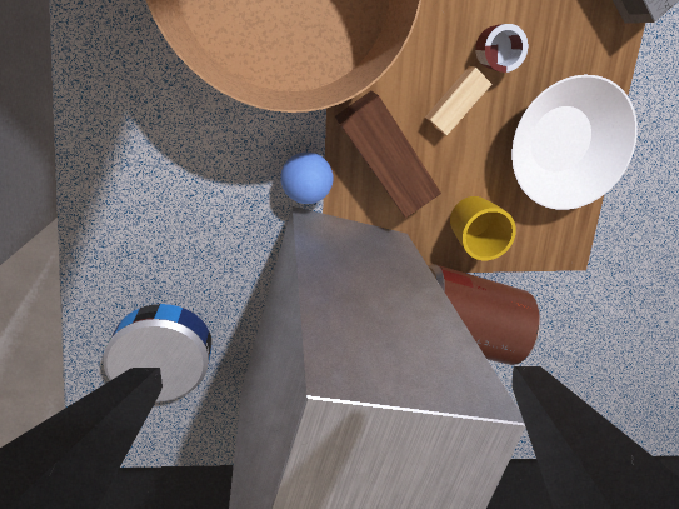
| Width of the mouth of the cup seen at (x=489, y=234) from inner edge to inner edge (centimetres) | 4.3 cm |
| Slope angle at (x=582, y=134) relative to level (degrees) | 0 deg |
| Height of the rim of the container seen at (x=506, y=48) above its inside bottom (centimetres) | 2.0 cm |
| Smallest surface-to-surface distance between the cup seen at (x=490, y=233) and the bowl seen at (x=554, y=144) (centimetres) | 2.4 cm |
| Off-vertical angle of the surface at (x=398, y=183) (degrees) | 90 deg |
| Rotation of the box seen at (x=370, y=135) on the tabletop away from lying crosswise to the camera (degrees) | 55 deg |
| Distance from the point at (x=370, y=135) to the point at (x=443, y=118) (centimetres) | 6.9 cm |
